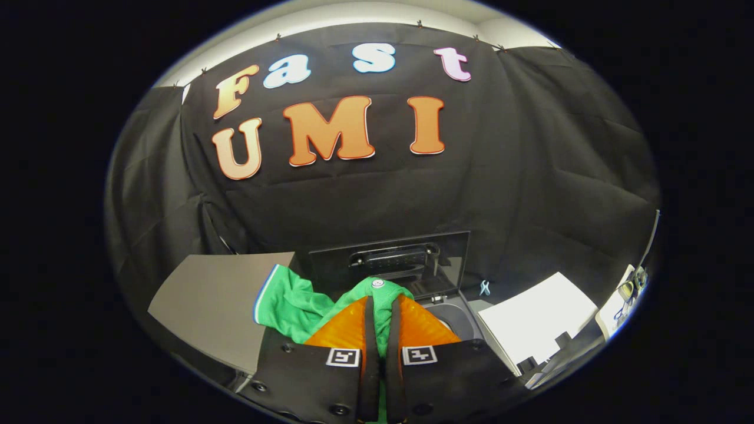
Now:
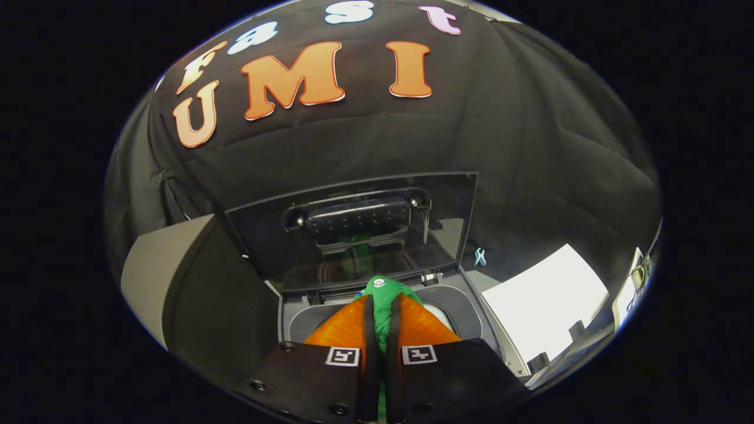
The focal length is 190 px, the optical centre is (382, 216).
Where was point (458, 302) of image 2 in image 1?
[458, 316]
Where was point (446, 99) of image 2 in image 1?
[456, 153]
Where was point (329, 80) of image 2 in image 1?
[362, 138]
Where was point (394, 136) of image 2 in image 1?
[413, 189]
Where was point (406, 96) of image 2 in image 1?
[424, 153]
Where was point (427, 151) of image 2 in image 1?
[440, 200]
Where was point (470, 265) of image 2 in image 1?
[475, 295]
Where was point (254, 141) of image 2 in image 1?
[296, 185]
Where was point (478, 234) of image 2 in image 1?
[482, 268]
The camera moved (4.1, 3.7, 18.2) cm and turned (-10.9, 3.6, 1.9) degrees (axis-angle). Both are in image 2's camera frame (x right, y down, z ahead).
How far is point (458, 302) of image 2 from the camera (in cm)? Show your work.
In image 1: (458, 316)
Lens distortion: too large to triangulate
Depth by eye ≈ 37.0 cm
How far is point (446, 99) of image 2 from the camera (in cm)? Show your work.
In image 1: (456, 153)
Lens distortion: too large to triangulate
Depth by eye ≈ 60.6 cm
